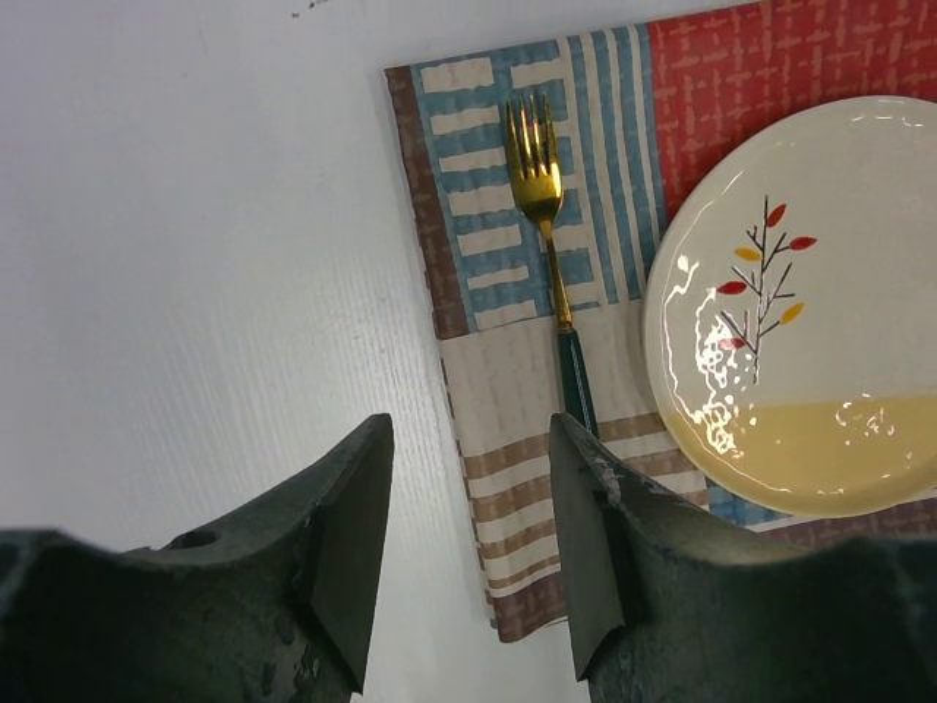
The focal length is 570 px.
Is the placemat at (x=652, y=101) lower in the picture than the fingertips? no
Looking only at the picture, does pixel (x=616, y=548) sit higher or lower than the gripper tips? lower
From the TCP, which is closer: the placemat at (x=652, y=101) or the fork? the fork
